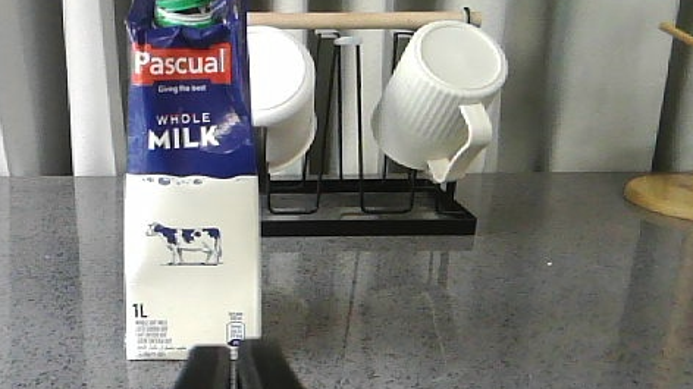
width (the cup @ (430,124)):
8.1 centimetres
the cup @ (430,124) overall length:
11.8 centimetres
